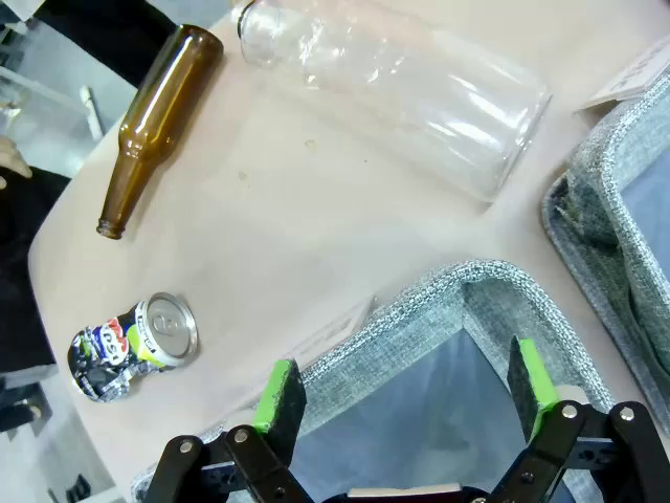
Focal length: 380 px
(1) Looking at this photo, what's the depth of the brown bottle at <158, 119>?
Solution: 27.1 cm
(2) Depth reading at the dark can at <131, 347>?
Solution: 25.8 cm
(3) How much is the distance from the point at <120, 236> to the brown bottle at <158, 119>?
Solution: 10.7 cm
